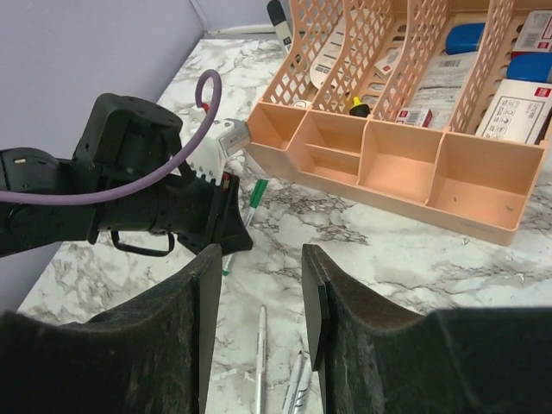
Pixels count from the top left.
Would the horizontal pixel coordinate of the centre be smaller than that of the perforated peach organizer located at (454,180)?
yes
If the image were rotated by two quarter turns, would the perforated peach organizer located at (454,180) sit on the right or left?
left
